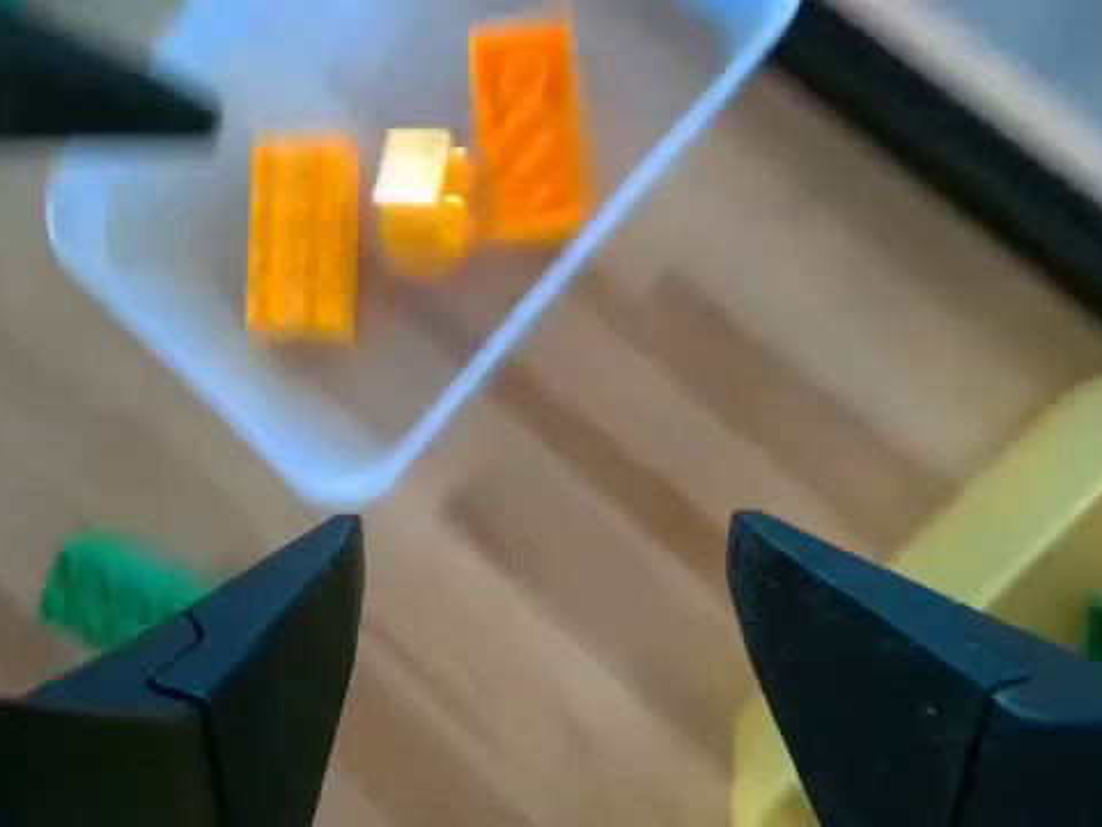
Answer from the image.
gripper aperture needed for the yellow-orange block @ <308, 168> (cm)? Use a full sentence.
The real width of the yellow-orange block @ <308, 168> is roughly 3.4 cm.
Before I go further, how long is the yellow-orange block @ <308, 168> (cm)? Use a full sentence.
In real life, the yellow-orange block @ <308, 168> is about 6.5 cm long.
